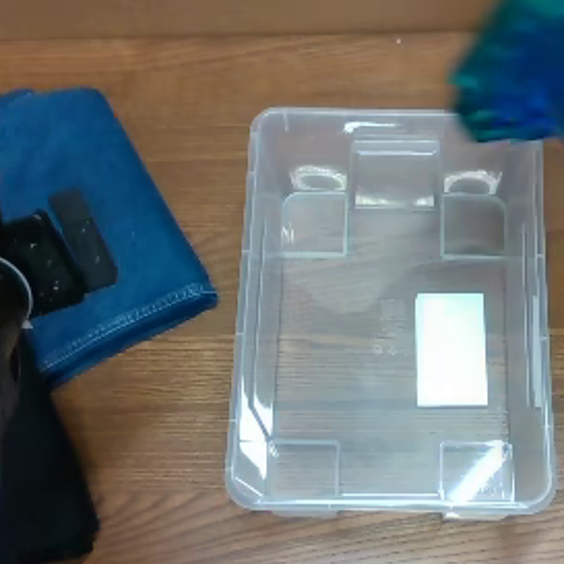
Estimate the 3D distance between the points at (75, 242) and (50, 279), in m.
0.031
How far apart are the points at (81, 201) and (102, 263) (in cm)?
4.3
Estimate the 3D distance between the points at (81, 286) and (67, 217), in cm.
4.6
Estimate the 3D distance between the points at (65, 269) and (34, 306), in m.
0.035
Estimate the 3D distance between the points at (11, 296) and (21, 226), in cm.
5.6
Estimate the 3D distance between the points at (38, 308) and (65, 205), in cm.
7.1
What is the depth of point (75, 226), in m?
0.625
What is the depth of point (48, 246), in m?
0.608
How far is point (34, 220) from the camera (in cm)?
59.8
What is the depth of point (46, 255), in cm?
61.0
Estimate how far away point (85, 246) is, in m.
0.632
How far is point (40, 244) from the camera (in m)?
0.607
